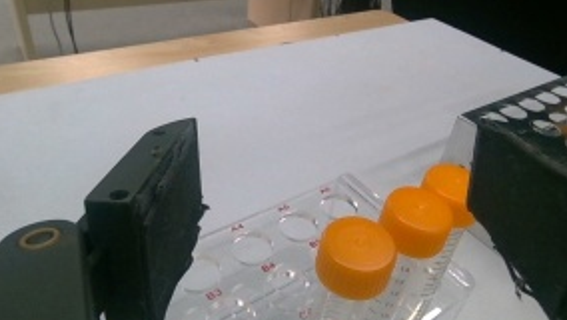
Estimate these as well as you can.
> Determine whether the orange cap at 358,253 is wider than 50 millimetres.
no
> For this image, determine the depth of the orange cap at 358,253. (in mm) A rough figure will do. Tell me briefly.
About 113 millimetres from the camera.
